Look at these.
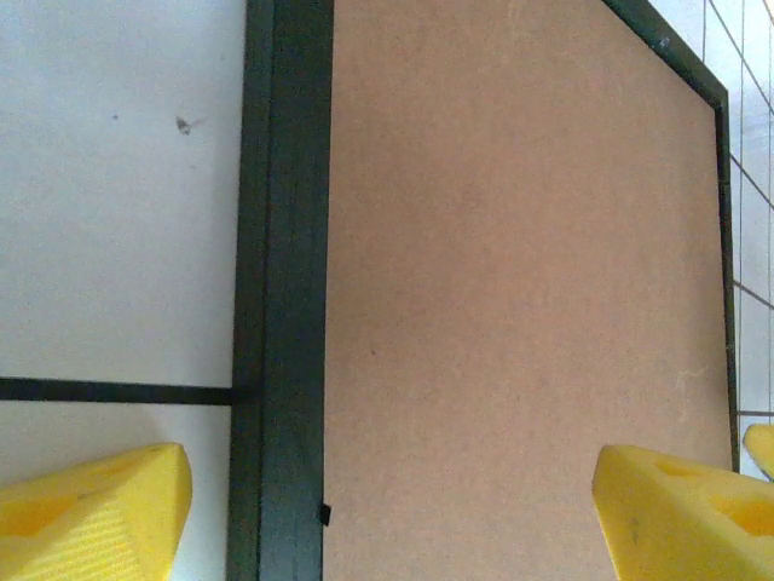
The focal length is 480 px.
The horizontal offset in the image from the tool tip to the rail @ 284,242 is 23 millimetres left.
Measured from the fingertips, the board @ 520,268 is 103 millimetres away.
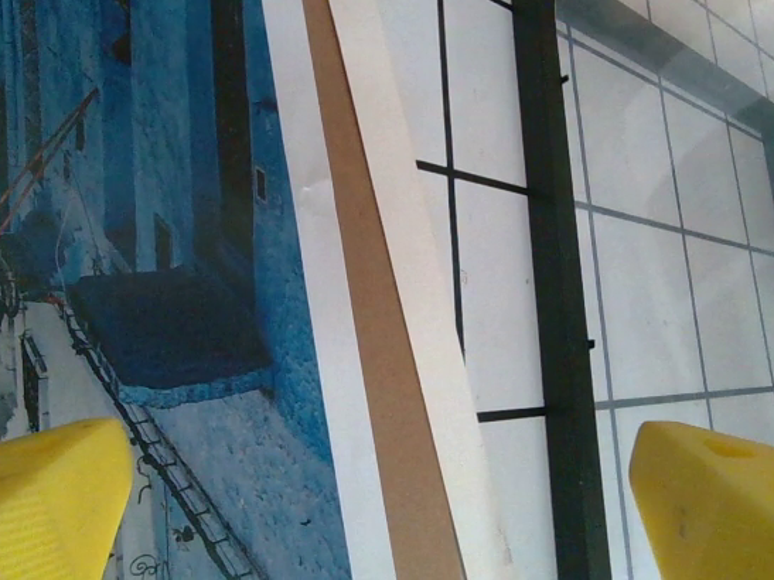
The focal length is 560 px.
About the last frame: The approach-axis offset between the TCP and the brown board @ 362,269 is 105 millimetres.
